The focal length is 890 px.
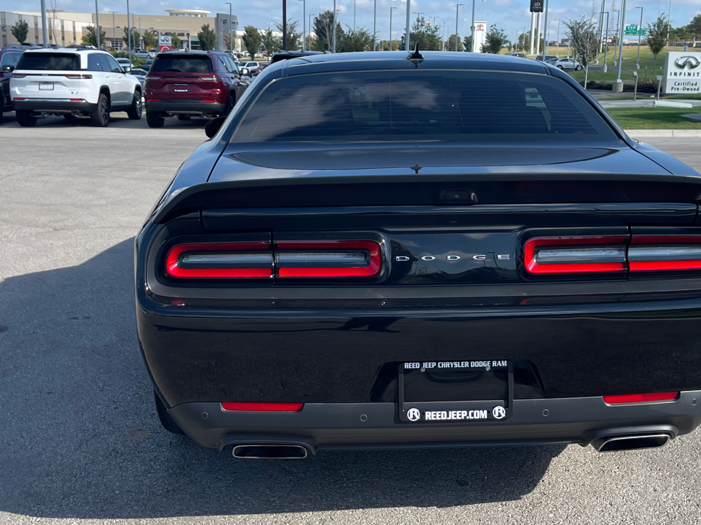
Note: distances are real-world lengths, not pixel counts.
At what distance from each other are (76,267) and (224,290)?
4440mm

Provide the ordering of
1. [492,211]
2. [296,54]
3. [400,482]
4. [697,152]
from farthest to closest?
1. [697,152]
2. [296,54]
3. [400,482]
4. [492,211]

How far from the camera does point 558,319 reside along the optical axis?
9.00 ft

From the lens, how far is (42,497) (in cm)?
344

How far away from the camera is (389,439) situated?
2.89 m

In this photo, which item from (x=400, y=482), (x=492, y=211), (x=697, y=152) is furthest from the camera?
(x=697, y=152)

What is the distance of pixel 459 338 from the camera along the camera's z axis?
108 inches

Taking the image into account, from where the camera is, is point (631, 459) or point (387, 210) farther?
point (631, 459)

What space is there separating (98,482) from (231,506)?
1.89 ft

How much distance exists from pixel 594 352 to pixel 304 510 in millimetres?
1248

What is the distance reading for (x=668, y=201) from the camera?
281 centimetres

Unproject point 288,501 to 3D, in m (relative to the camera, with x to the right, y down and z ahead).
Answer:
(-0.23, 0.90, 3.38)

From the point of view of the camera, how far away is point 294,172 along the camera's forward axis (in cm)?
295

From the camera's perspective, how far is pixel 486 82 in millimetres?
4138

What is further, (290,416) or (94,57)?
(94,57)

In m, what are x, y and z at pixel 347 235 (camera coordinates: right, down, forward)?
(-0.01, -0.08, 2.75)

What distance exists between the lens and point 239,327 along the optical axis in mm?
2774

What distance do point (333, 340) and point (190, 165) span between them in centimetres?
112

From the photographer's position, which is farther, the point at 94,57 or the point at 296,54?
the point at 94,57

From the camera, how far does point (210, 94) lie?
20.4 meters

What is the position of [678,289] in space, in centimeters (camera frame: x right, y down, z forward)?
(107, 9, 283)

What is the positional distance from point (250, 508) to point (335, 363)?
88 centimetres

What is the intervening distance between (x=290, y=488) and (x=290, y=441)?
2.21 ft
